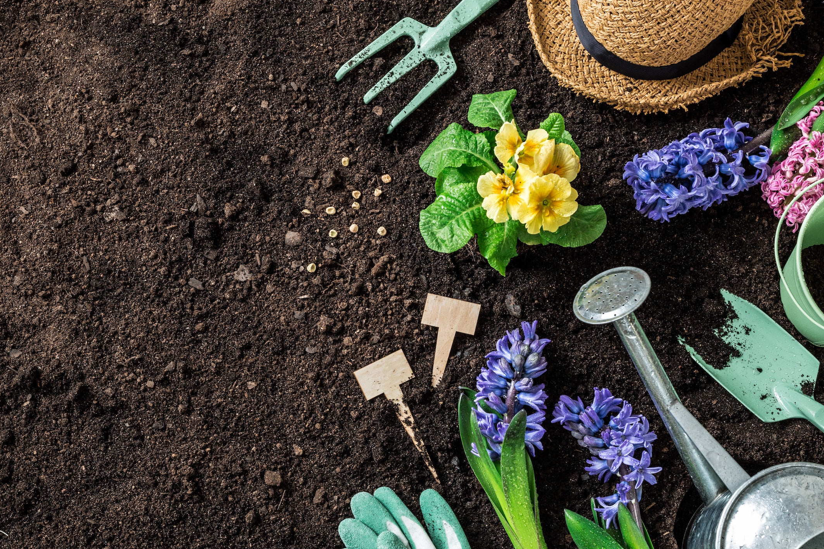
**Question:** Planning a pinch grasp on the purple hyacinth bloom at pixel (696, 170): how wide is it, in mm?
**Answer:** 56 mm, roughly.

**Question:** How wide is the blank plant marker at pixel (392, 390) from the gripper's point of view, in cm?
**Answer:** Just about 4 cm.

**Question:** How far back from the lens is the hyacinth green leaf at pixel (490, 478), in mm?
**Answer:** 545 mm or so.

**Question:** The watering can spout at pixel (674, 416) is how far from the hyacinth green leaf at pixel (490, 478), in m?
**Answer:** Straight line: 0.15 m.

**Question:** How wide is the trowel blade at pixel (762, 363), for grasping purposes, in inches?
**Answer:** Maybe 3 in.

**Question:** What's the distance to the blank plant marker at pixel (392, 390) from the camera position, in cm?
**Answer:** Depth: 57 cm.

